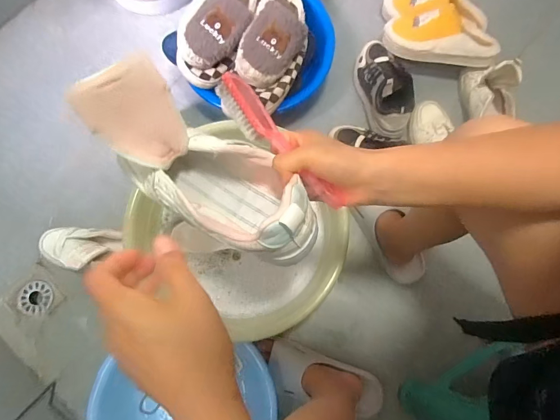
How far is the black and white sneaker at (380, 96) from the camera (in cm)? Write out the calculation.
Edge pixels: (370, 40), (405, 140)
Actual size across the line of sight: about 24.4 cm
Size in pixels = sqrt((405 - 370)^2 + (140 - 40)^2) = 106 px
Focal length: about 360 px
Distance = focal length * actual size / size in pixels = 360 * 24.4 / 106 = 82.9 cm
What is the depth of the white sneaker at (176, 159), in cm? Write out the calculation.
Edge pixels: (81, 79), (307, 254)
Actual size across the line of sight: about 28.1 cm
Size in pixels = sqrt((307 - 81)^2 + (254 - 79)^2) = 286 px
Distance = focal length * actual size / size in pixels = 360 * 28.1 / 286 = 35.4 cm
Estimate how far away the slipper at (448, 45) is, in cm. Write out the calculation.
Edge pixels: (383, 33), (500, 46)
Actual size across the line of sight: about 26.4 cm
Size in pixels = sqrt((500 - 383)^2 + (46 - 33)^2) = 118 px
Distance = focal length * actual size / size in pixels = 360 * 26.4 / 118 = 80.5 cm
